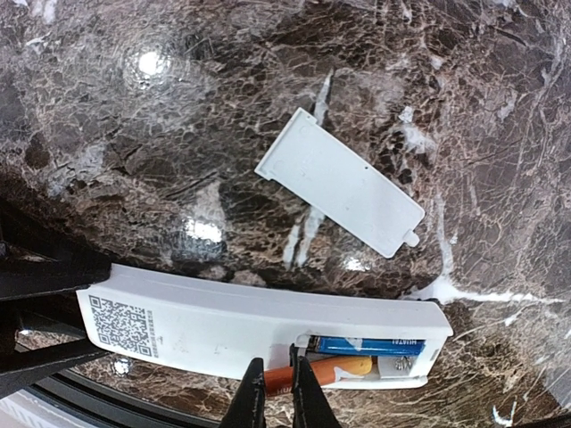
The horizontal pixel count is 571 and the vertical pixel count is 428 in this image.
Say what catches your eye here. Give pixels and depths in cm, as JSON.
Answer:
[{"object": "table", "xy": [178, 107], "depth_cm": 10.0}, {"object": "orange battery", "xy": [344, 368], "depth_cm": 9.9}, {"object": "remote control", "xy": [223, 326], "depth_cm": 10.0}, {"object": "blue battery", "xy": [370, 346], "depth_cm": 10.0}, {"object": "loose battery cover", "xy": [339, 184], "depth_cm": 10.6}]

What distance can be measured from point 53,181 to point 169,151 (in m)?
0.059

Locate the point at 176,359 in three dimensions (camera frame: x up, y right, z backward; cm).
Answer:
(-5.7, -3.9, -10.6)

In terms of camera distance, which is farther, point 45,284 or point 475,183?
point 475,183

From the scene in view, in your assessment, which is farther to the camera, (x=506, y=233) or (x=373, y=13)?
(x=506, y=233)

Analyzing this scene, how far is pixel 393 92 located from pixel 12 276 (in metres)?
0.147

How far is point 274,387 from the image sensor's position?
0.086 m

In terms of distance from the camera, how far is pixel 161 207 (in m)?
0.111

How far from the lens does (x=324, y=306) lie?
0.105 meters

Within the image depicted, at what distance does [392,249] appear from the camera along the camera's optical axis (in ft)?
0.366

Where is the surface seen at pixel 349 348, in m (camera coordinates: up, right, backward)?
(-0.048, 0.026, -0.100)

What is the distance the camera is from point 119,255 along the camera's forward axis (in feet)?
0.384

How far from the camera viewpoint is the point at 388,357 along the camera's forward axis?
0.361ft

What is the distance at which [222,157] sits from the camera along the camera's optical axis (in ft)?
0.344

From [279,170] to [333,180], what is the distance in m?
0.019

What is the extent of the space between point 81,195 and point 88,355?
0.069 meters

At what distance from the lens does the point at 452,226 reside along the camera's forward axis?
0.362 ft
